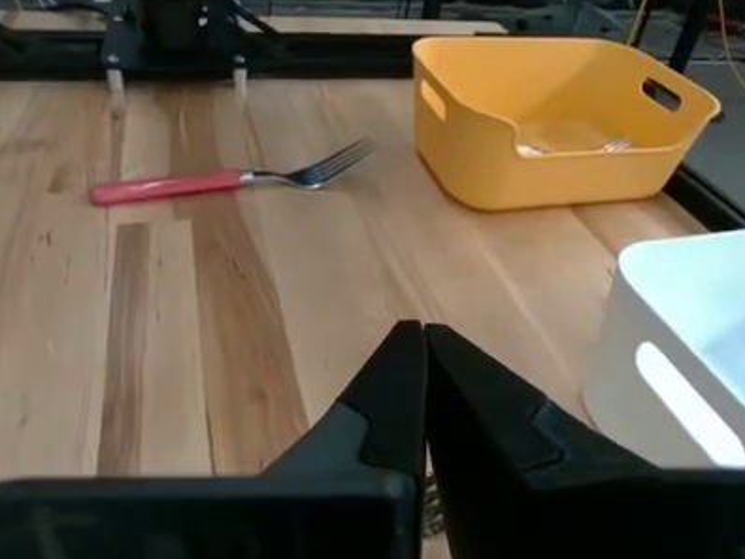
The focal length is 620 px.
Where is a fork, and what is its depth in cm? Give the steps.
Position in the image: (312, 176)
Endpoints: (98, 205), (357, 161)
Apparent size = √((357 - 98)² + (205 - 161)²) = 263 px
True size ≈ 18.4 cm
Depth = focal length × true size / apparent size = 620 × 18.4 / 263 = 43.4 cm
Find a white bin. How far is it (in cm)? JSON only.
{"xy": [730, 303], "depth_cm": 31.9}
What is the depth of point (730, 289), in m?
0.31
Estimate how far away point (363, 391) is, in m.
0.08
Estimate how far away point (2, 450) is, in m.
0.25
